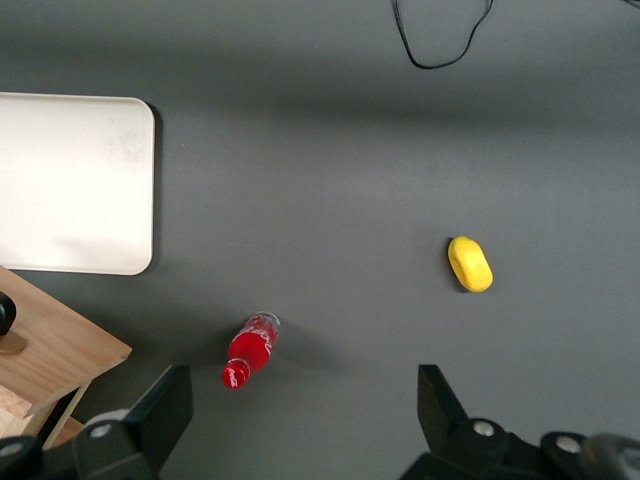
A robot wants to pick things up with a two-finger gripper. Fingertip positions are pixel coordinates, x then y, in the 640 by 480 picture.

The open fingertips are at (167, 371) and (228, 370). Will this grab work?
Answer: No

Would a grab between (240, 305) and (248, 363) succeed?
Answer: No

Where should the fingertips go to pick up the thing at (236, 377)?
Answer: [[220, 355], [259, 377]]

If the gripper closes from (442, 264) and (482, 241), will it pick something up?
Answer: Yes

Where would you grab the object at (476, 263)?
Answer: [[446, 272], [489, 257]]

